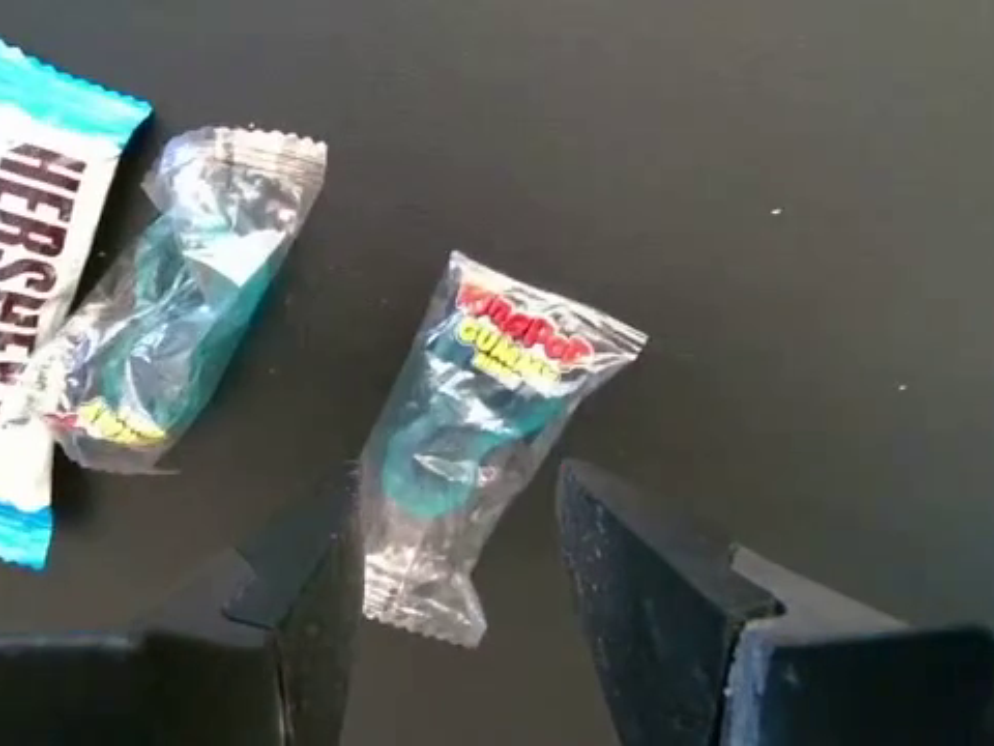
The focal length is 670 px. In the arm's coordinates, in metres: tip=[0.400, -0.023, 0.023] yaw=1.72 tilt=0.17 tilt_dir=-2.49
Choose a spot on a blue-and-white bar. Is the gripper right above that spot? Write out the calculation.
Blue-and-white bar: pixel (5, 384)
Where the gripper would land: (472, 457)
Error right in the image ~ -0.086 m
Error up in the image ~ 0.013 m
Image right, in the arm's axes = (cos(yaw), sin(yaw)) = (cos(1.72), sin(1.72)) = (-0.149, 0.989)
Image up, in the arm's axes = (-sin(yaw), cos(yaw)) = (-0.989, -0.149)
Move = error right * image right + error up * image up = -0.086 * (-0.149, 0.989) + 0.013 * (-0.989, -0.149) = (0.000, -0.087) m
New position = tip + move = (0.400, -0.023) + (0.000, -0.087) = (0.400, -0.110) m
Distance to move = sqrt(0.000**2 + (-0.087)**2) = 0.087 m
Lined up (within 0.02 m)? 0.087 >= 0.02, so no
